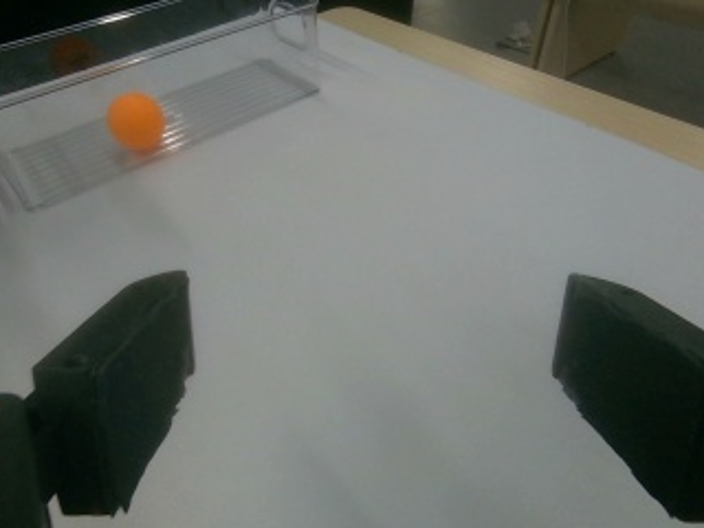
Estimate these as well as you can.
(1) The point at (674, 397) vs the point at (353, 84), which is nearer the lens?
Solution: point at (674, 397)
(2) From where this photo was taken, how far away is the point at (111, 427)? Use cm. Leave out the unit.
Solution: 6.3
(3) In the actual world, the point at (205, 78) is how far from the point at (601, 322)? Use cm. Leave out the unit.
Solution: 33.1
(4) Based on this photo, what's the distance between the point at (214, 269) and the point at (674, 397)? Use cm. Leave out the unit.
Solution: 24.0
